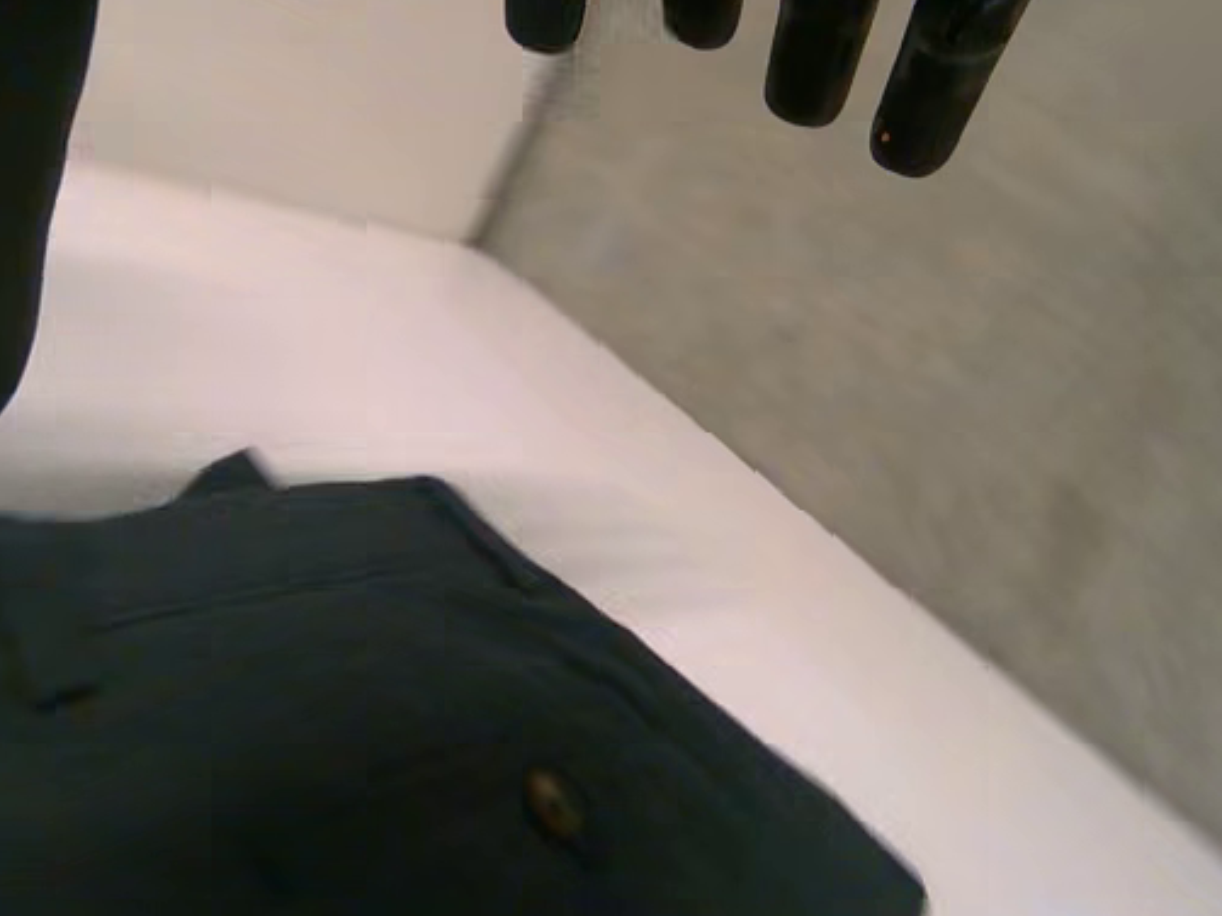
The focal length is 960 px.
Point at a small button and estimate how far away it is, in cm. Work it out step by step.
Location: (552, 800)
Edges: (531, 771), (577, 839)
Apparent size = √((577 − 531)² + (839 − 771)²) = 82 px
Real size ≈ 2.7 cm
Depth = focal length × real size ÷ apparent size = 960 × 2.7 ÷ 82 = 31.6 cm
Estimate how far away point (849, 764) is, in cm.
43.3
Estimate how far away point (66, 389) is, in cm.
42.9
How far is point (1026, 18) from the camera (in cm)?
62.2
